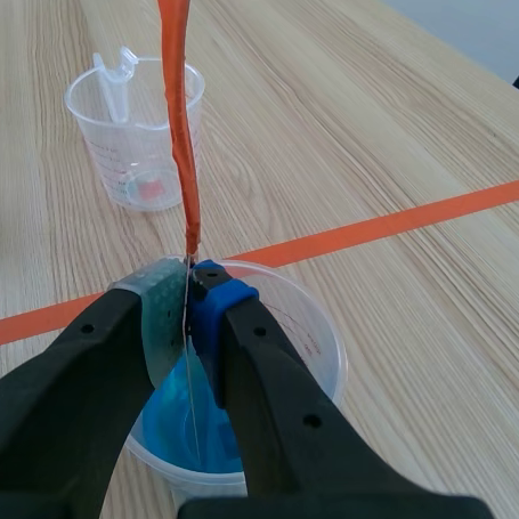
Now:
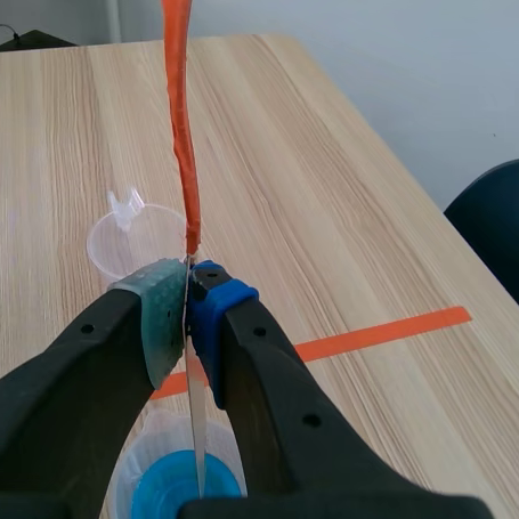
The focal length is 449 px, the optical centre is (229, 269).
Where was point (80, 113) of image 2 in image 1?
[66, 30]
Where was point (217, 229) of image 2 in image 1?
[234, 118]
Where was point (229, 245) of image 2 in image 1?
[251, 132]
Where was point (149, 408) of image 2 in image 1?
hidden
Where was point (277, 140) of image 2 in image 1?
[295, 35]
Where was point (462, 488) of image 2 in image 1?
out of view
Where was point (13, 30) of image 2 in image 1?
hidden
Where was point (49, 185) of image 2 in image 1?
[31, 94]
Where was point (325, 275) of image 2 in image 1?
[375, 151]
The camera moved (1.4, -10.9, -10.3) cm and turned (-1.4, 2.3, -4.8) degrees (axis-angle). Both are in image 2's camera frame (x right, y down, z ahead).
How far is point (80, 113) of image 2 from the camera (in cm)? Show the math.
In image 1: (66, 30)
Lens distortion: small
Without the rotation = (66, 30) rotated by (1.4, -2.3, 4.8) degrees = (65, -2)
Shift in y = -2 - 113 = -115 px
Pixels from centre = -2 - 269 = -271 px
Depth = (focal length × move down - pixels from centre × move ahead) / shift = (449 × (-10.9) - (-271) × (-10.3)) / (-115) = (-4894.1 - 2791.3) / (-115) = -7685.4 / (-115) = 66.8 cm
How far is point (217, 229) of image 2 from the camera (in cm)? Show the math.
In image 1: (234, 118)
Lens distortion: small
Without the rotation = (234, 118) rotated by (1.4, -2.3, 4.8) degrees = (229, 106)
Shift in y = 106 - 229 = -123 px
Pixels from centre = 106 - 269 = -163 px
Depth = (focal length × move down - pixels from centre × move ahead) / shift = (449 × (-10.9) - (-163) × (-10.3)) / (-123) = (-4894.1 - 1678.9) / (-123) = -6573 / (-123) = 53.4 cm
